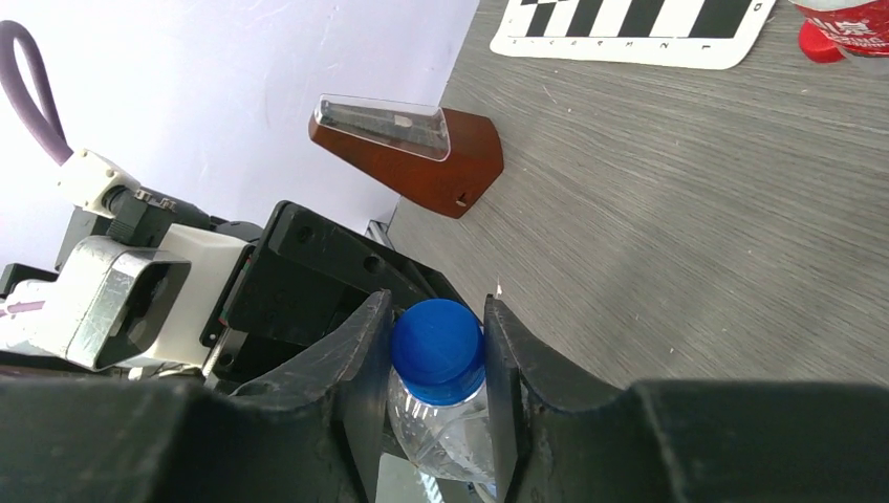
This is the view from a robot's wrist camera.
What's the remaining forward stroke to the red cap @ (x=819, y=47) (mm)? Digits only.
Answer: 162
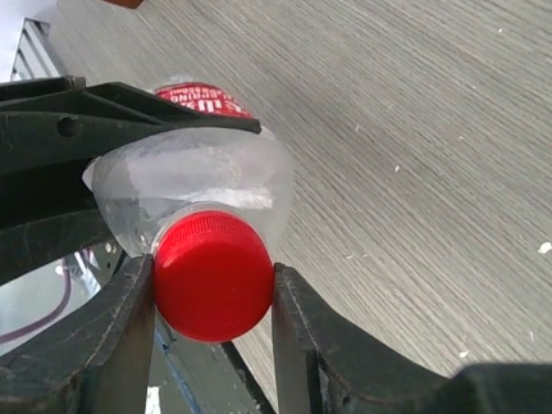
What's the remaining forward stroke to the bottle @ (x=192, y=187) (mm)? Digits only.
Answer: 41
